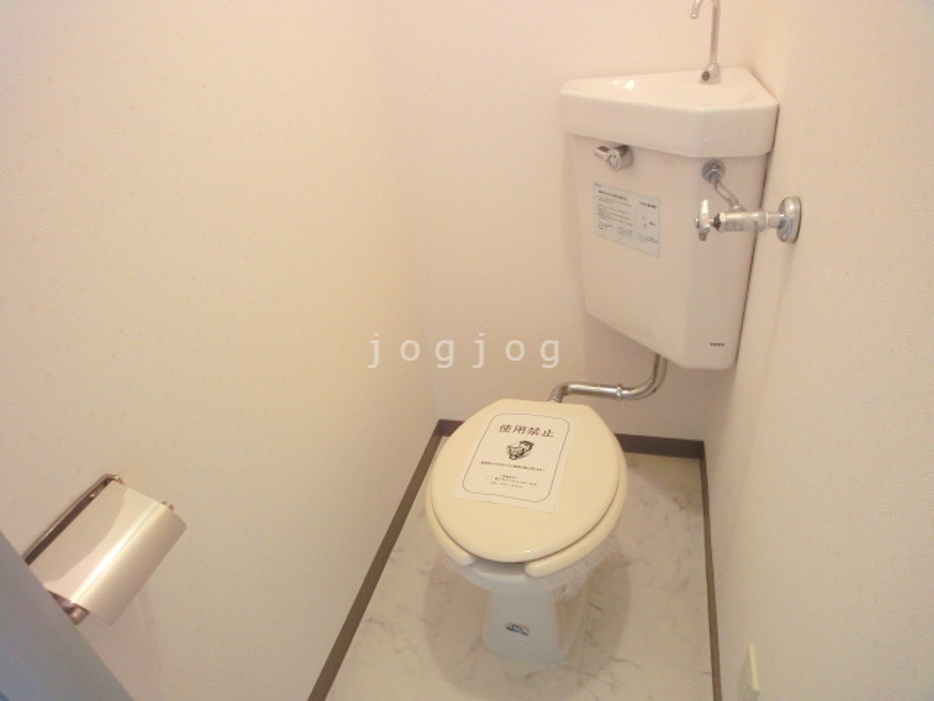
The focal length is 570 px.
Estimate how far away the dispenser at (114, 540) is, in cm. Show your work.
Endpoints: (62, 610), (169, 503)
Physical size ~ 15.4 cm
Apparent size = sqrt((169 - 62)**2 + (610 - 503)**2) = 151 px
Depth = focal length * physical size / apparent size = 570 * 15.4 / 151 = 58.1 cm
